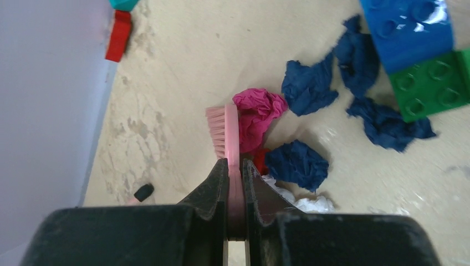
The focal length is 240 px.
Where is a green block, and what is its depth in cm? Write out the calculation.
Position in the image: (429, 88)
Edge pixels: (428, 60), (444, 111)
Span in pixels = sqrt((444 - 428)^2 + (111 - 60)^2) = 53 px
Real span: about 3.1 cm
Depth = focal length * real span / span in pixels = 240 * 3.1 / 53 = 14.0 cm
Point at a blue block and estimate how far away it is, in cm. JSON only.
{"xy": [410, 26], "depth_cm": 12.1}
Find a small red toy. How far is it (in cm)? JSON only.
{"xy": [123, 22], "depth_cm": 29.4}
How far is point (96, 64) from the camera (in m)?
0.357
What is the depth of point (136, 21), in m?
0.306
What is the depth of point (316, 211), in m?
0.238
